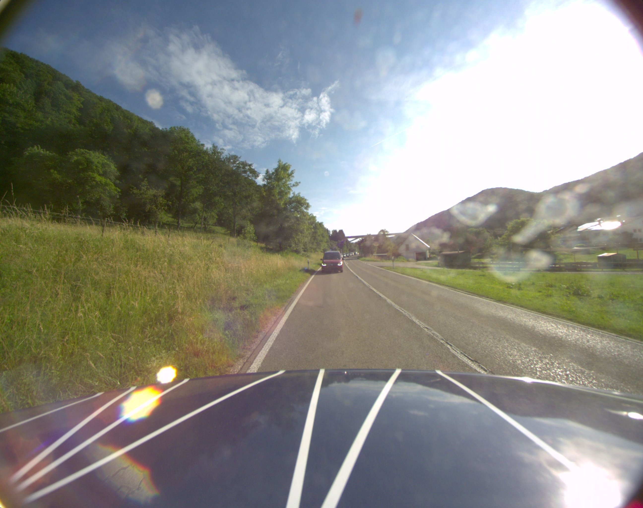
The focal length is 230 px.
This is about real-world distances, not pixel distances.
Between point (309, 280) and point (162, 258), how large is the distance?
26.2ft

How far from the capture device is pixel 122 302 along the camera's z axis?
5.30 metres

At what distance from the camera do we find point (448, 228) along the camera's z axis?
70.0 m

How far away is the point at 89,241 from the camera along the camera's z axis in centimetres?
829

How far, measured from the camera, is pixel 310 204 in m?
32.1

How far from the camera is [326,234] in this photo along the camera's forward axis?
6573 cm

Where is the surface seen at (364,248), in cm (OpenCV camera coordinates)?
(1032, -185, 5566)

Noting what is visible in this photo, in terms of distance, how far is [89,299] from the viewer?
198 inches

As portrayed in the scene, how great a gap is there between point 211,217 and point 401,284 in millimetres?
57291

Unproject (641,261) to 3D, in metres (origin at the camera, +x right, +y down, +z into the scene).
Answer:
(39.42, 0.59, 27.95)

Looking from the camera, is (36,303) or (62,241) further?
(62,241)

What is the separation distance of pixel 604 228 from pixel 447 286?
10283cm

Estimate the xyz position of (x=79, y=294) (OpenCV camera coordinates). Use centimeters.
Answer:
(-551, 87, 512)

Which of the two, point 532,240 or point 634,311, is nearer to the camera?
point 634,311

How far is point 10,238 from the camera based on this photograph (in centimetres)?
563

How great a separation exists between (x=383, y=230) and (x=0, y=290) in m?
60.7

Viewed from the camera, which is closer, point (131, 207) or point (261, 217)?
point (261, 217)

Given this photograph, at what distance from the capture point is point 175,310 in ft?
16.7

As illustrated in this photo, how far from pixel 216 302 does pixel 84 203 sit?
1420 inches

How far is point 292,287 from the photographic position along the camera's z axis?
10.3 metres

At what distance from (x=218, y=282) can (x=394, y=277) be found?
10.4 m

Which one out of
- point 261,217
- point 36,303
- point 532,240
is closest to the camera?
point 36,303

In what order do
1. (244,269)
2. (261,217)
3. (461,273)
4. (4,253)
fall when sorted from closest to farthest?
1. (4,253)
2. (244,269)
3. (461,273)
4. (261,217)
